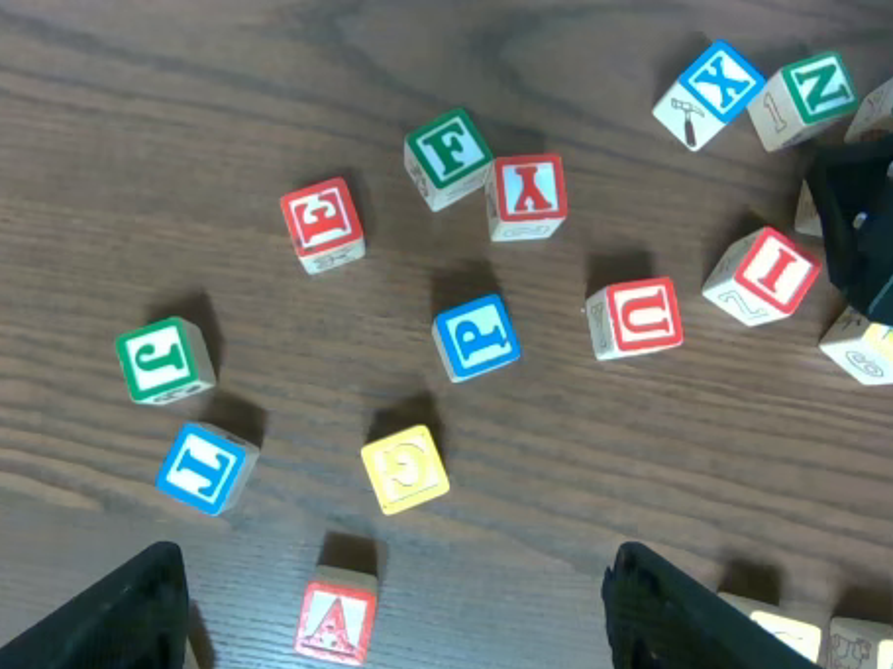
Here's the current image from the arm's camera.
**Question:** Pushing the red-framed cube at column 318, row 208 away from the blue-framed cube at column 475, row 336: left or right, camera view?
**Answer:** left

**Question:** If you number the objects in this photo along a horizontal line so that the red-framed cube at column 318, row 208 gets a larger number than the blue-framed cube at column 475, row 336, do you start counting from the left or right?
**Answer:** right

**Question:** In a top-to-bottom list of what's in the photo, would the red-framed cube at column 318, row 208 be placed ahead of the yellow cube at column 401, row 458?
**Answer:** yes

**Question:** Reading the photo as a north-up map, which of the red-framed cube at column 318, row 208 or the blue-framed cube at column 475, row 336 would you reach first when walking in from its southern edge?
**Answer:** the blue-framed cube

